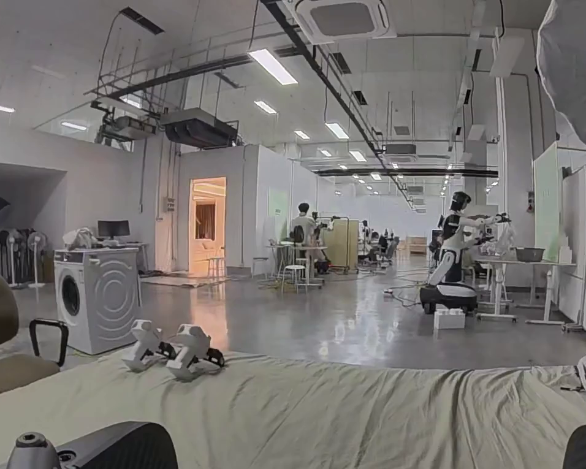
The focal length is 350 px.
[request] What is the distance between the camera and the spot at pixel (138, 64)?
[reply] Measured from the camera, the spot at pixel (138, 64) is 7.06 m away.
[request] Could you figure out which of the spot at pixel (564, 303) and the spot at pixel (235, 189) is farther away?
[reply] Out of the spot at pixel (564, 303) and the spot at pixel (235, 189), the one further from the camera is the spot at pixel (235, 189).
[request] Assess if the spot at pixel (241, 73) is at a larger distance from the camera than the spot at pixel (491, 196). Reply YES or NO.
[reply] YES
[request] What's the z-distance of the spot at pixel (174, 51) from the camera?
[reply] The spot at pixel (174, 51) appears at a camera distance of 6.86 m.
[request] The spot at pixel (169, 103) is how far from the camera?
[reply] Relative to the camera, the spot at pixel (169, 103) sits at a depth of 7.45 m.
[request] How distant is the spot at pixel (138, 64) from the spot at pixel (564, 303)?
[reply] The Euclidean distance from the spot at pixel (564, 303) to the spot at pixel (138, 64) measures 9.12 m.
